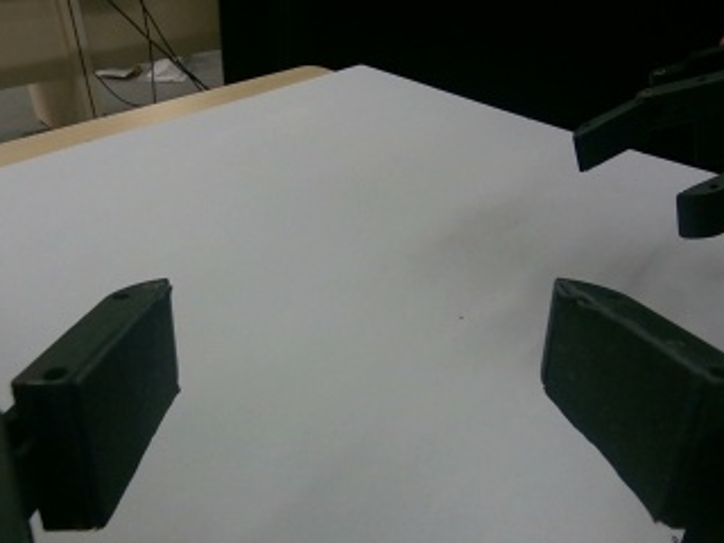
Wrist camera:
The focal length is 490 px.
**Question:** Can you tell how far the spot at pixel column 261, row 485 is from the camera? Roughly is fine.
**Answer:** roughly 208 mm

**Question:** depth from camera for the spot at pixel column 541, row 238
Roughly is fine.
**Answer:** roughly 388 mm

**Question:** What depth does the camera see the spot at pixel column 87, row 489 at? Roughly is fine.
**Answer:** roughly 67 mm

